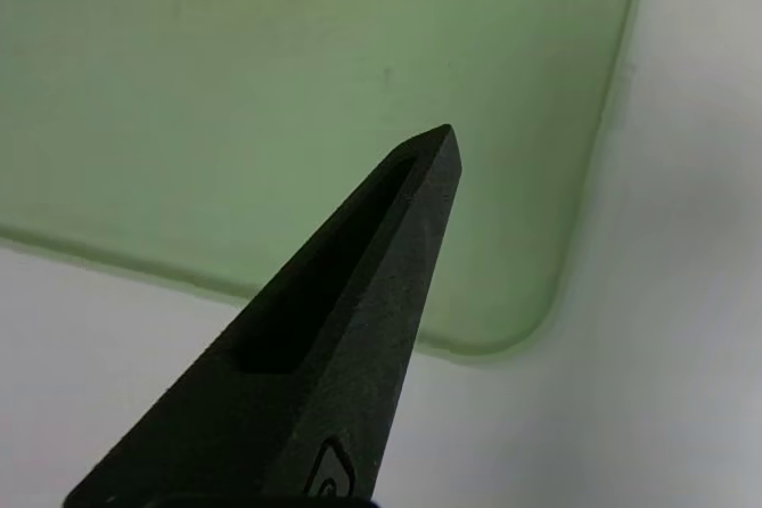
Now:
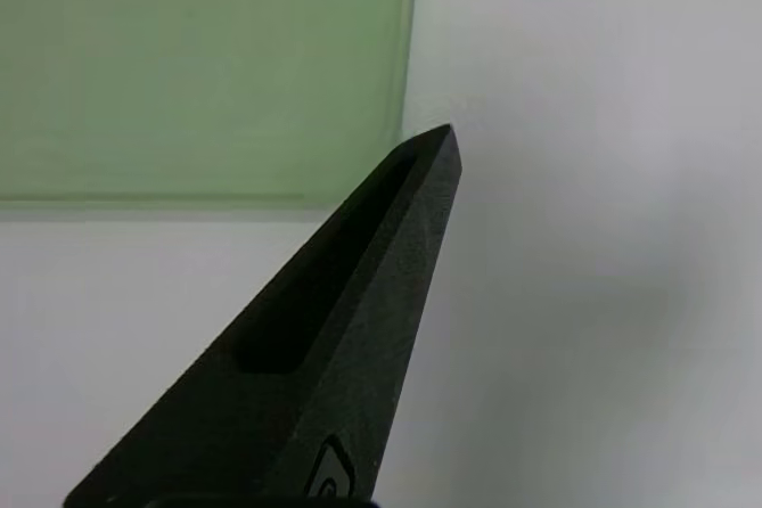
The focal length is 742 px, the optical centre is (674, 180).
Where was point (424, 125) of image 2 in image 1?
[585, 285]
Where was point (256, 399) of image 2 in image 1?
on the gripper
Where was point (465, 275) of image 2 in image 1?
[600, 449]
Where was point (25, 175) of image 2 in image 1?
[218, 252]
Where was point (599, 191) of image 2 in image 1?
[745, 394]
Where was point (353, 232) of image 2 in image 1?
on the gripper
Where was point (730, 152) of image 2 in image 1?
out of view
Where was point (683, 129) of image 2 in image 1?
out of view
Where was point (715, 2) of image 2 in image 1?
out of view
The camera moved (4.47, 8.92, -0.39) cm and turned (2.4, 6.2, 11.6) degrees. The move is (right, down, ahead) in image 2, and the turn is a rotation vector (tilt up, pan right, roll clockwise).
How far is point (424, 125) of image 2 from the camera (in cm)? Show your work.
In image 1: (585, 285)
Lens distortion: small
Corrected for the turn = (585, 285) rotated by (-2.4, -6.2, -11.6) degrees = (529, 343)
Disparity in y = 343 − 125 = 218 px
Pixels from centre = 343 − 180 = 163 px
Depth = (focal length × move down − pixels from centre × move ahead) ÷ disparity = (742 × 8.92 − 163 × (-0.39)) ÷ 218 = (6618.64 − (-63.57)) ÷ 218 = 6682.21 ÷ 218 = 30.7 cm
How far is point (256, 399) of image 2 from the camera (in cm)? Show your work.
In image 1: it moves with the camera, so can't triangulate
Depth ≈ 6.9 cm
